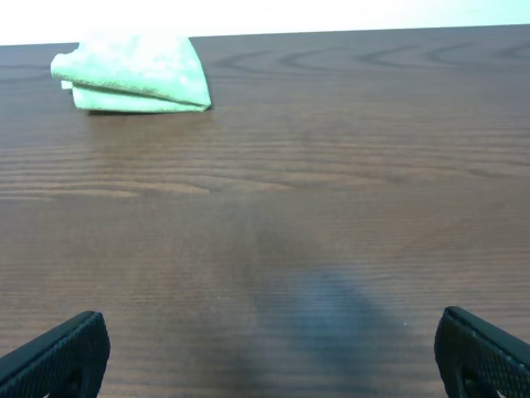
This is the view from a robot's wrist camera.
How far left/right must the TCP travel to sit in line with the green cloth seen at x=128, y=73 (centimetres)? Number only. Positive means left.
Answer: 14
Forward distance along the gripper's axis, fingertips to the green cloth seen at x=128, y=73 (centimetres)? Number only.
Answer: 32
